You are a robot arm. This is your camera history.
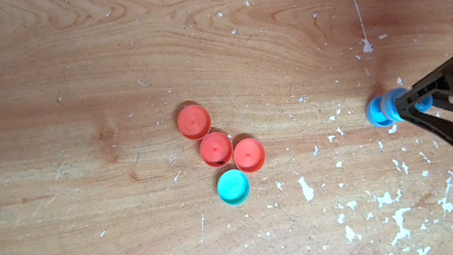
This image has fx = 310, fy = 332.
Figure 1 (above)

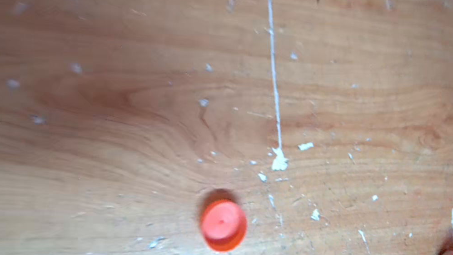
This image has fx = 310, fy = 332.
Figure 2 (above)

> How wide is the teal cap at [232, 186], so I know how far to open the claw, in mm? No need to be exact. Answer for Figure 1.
27 mm
